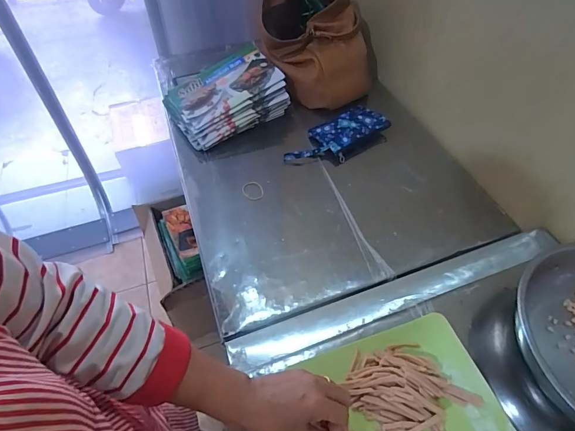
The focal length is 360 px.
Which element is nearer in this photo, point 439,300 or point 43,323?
point 43,323

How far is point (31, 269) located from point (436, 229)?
0.665m

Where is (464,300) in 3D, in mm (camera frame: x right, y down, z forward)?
(258, 122, 546)

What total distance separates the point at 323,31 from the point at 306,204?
479 mm

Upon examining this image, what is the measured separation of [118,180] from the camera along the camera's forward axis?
1.786m

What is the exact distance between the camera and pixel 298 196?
78.2cm

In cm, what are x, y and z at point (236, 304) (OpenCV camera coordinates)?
(-8.7, 15.1, 63.2)

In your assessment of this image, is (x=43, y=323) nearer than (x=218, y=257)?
Yes

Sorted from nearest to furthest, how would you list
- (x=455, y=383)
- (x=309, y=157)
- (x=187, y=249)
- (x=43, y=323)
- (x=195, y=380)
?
(x=43, y=323)
(x=195, y=380)
(x=455, y=383)
(x=309, y=157)
(x=187, y=249)

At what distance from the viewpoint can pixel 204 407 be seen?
385mm

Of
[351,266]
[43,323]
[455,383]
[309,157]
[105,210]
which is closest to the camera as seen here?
[43,323]

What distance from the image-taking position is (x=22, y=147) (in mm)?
2080

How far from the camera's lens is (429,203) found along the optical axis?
770 millimetres

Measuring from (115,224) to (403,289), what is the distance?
53.84 inches

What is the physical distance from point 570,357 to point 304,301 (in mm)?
379

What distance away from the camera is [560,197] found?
676 millimetres

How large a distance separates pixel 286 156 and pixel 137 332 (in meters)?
0.567

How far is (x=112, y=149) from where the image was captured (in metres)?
1.968

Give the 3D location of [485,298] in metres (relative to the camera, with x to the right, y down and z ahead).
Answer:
(0.307, 0.127, 0.580)

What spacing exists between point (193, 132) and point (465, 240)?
24.79 inches

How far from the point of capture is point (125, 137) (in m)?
1.924

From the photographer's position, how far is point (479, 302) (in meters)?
0.575
